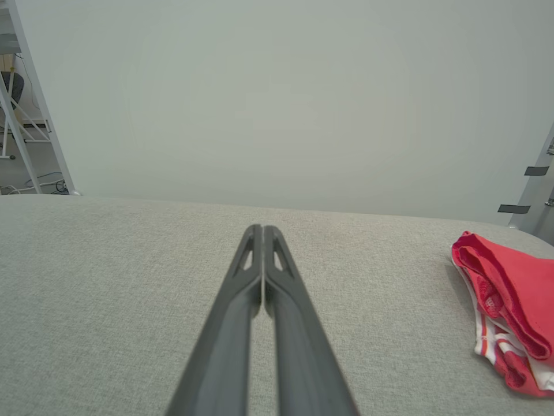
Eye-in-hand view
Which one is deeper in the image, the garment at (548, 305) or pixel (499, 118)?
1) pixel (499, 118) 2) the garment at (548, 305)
1
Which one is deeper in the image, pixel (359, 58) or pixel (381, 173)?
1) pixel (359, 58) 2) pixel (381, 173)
2
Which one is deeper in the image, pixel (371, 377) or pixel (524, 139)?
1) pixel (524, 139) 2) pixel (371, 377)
1
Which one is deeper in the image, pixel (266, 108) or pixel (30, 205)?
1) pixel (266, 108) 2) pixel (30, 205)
1
